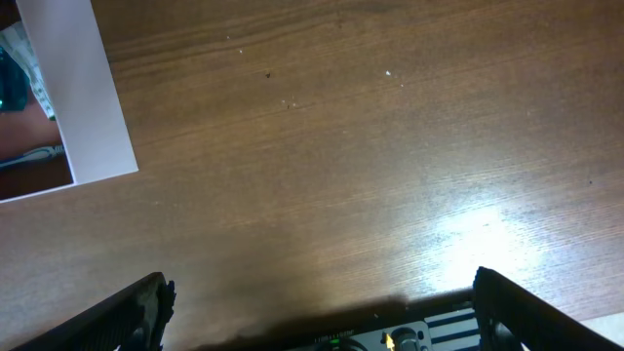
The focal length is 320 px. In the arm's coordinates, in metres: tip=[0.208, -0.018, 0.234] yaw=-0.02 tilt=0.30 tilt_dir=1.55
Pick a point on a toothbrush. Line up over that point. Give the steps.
Toothbrush: pixel (46, 152)
Going straight down, the gripper lands at: (310, 179)
Offset right in the picture ≈ -0.284 m
Offset up in the picture ≈ 0.027 m
Picture right, in the arm's axes = (cos(yaw), sin(yaw)) = (cos(-0.02), sin(-0.02)) = (1.000, -0.020)
Picture up, in the arm's axes = (-sin(yaw), cos(yaw)) = (0.020, 1.000)
Move = offset right × picture right + offset up × picture up = -0.284 × (1.000, -0.020) + 0.027 × (0.020, 1.000) = (-0.283, 0.033) m
Target = tip + move = (0.208, -0.018) + (-0.283, 0.033) = (-0.075, 0.015) m
Length of the move = √((-0.283)² + 0.033²) = 0.285 m
Lined up to begin with (within 0.02 m)? 0.285 ≥ 0.02, so no
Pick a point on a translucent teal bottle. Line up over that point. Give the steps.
Translucent teal bottle: pixel (18, 88)
Going straight down, the gripper lands at: (310, 179)
Offset right in the picture ≈ -0.290 m
Offset up in the picture ≈ 0.092 m
Picture right, in the arm's axes = (cos(yaw), sin(yaw)) = (cos(-0.02), sin(-0.02)) = (1.000, -0.020)
Picture up, in the arm's axes = (-sin(yaw), cos(yaw)) = (0.020, 1.000)
Move = offset right × picture right + offset up × picture up = -0.290 × (1.000, -0.020) + 0.092 × (0.020, 1.000) = (-0.288, 0.098) m
Target = tip + move = (0.208, -0.018) + (-0.288, 0.098) = (-0.080, 0.080) m
Length of the move = √((-0.288)² + 0.098²) = 0.304 m
Lined up to begin with (within 0.02 m)? 0.304 ≥ 0.02, so no
